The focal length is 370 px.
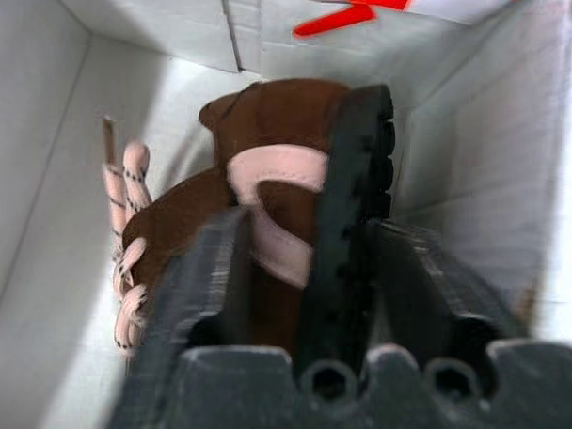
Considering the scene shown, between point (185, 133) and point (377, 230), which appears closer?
point (377, 230)

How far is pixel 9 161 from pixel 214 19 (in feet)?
0.35

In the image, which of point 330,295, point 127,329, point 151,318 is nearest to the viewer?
point 151,318

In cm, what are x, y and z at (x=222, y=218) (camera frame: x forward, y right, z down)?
(9.6, -1.6, 0.1)

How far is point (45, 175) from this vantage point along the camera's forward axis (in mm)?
174

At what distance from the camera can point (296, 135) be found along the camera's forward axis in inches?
4.01

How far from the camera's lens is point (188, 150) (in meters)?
0.17

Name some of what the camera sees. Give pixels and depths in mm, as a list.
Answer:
- shoe (273, 193): 101 mm
- white floor (113, 89): 181 mm

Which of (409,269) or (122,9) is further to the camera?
(122,9)

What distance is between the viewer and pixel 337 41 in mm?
140

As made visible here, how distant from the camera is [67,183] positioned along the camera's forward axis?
0.570ft

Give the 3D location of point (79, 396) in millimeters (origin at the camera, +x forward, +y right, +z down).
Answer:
(154, -86, 76)

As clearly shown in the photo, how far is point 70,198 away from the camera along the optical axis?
17.2 centimetres

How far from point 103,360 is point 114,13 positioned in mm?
150

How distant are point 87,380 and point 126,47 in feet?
0.52

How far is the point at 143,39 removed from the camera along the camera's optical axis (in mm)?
174

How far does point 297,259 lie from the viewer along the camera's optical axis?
0.10 m

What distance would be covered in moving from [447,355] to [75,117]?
189 mm
